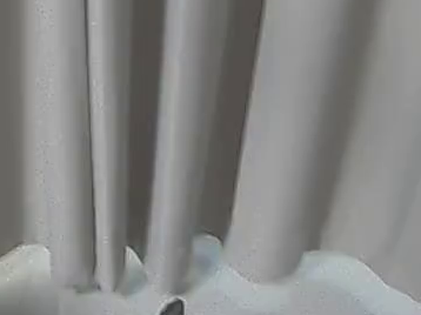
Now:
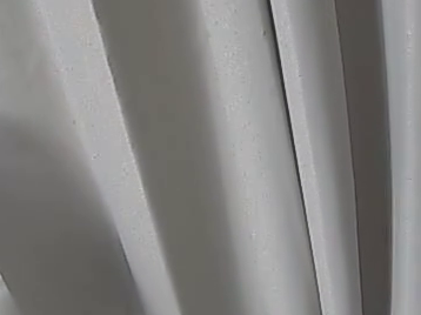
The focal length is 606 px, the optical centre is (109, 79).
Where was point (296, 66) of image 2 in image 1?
out of view
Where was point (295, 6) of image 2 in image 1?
out of view
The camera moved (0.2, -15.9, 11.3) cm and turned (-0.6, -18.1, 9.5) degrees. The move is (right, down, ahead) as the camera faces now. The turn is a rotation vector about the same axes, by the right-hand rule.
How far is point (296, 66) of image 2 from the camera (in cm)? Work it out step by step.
Same point in image 1: out of view, so can't triangulate
Depth ≈ 43.6 cm
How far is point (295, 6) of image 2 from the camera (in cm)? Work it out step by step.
Same point in image 1: out of view, so can't triangulate
Depth ≈ 41.4 cm
